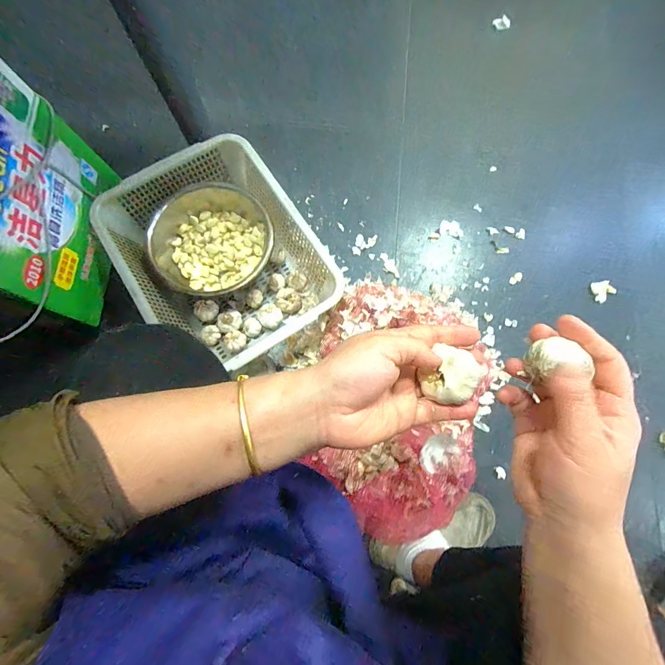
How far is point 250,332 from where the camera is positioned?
768 millimetres

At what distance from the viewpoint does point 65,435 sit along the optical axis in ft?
0.702

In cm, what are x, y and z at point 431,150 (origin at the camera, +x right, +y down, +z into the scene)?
(26.2, -48.4, 90.5)

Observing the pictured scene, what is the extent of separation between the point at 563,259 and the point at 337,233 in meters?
0.573

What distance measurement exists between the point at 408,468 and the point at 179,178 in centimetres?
79.4

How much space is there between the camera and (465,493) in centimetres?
67.1

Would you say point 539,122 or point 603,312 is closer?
point 603,312

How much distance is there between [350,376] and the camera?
9.12 inches

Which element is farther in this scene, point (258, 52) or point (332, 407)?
point (258, 52)

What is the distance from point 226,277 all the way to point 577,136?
40.42 inches

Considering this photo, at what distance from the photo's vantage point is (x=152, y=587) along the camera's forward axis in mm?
284

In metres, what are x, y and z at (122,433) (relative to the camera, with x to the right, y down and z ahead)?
(-0.137, 0.066, 0.222)

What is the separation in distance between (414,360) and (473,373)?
4.6 centimetres

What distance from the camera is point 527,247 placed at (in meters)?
0.855

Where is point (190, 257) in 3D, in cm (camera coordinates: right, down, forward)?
(-33.3, -17.6, 79.7)

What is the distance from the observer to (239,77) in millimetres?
806

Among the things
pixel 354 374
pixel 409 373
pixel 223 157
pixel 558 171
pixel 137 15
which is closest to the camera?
pixel 354 374

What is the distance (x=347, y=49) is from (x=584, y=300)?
0.851m

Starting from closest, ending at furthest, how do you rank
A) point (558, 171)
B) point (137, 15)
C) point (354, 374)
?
1. point (354, 374)
2. point (137, 15)
3. point (558, 171)

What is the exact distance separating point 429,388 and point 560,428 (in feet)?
0.290

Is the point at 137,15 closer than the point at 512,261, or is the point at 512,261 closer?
the point at 137,15

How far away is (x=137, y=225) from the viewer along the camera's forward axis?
773 mm

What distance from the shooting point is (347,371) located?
232mm
